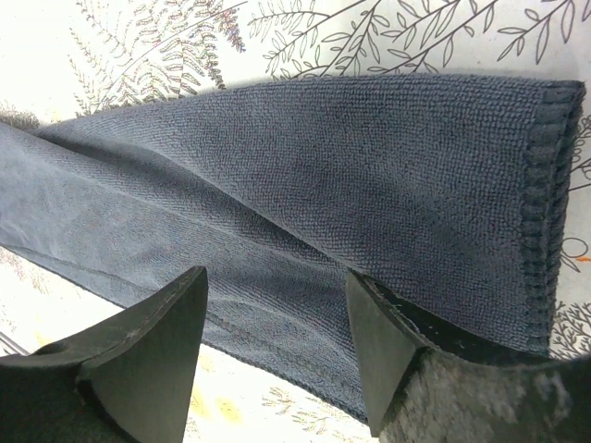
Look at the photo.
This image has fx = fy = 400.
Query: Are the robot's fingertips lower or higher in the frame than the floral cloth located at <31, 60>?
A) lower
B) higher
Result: A
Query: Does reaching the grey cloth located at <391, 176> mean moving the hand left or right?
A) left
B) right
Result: B
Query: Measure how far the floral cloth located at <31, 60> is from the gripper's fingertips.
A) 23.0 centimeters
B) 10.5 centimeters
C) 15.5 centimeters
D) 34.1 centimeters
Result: A
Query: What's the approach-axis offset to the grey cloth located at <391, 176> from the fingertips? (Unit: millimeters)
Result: 10 millimeters
